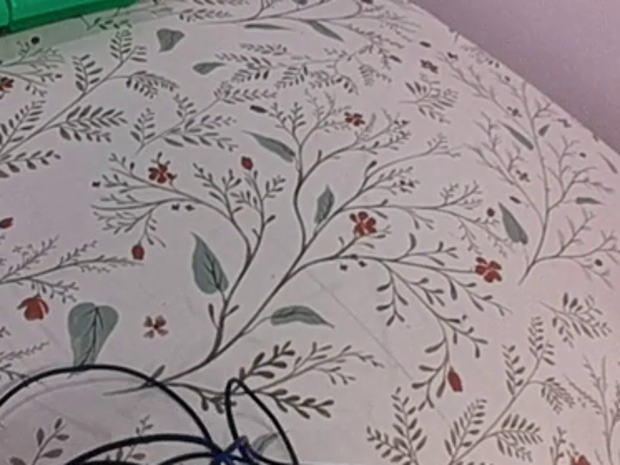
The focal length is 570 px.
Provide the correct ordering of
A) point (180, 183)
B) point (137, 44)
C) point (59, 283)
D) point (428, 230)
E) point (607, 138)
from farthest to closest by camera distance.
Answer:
point (607, 138), point (137, 44), point (428, 230), point (180, 183), point (59, 283)

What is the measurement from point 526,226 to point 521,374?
0.370ft

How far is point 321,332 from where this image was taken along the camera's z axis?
0.24m

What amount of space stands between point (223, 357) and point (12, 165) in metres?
0.14

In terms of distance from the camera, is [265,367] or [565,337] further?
[565,337]

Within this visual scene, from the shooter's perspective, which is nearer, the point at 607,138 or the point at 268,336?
the point at 268,336

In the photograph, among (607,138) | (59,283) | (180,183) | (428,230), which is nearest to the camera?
(59,283)

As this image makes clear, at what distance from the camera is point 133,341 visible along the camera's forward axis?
20.9 centimetres

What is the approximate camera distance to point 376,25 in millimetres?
462

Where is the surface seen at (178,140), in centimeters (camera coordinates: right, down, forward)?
(-6.9, -4.9, 29.2)

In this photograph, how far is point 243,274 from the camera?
0.811 ft

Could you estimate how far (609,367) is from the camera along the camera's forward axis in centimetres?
28.6

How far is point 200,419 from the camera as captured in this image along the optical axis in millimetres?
197

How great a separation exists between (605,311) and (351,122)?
0.20m

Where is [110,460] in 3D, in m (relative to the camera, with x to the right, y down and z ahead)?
(-0.068, 0.079, 0.176)

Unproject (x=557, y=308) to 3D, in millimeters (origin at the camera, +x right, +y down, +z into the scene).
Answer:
(142, 42, 303)

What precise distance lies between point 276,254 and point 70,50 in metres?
0.19

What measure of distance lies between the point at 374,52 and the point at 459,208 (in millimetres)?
163

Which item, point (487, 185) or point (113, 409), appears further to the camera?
point (487, 185)

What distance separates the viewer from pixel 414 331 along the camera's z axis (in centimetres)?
25.8

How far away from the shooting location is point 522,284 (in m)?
0.30

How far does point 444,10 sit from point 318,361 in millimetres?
470

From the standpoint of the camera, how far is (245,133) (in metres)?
0.31
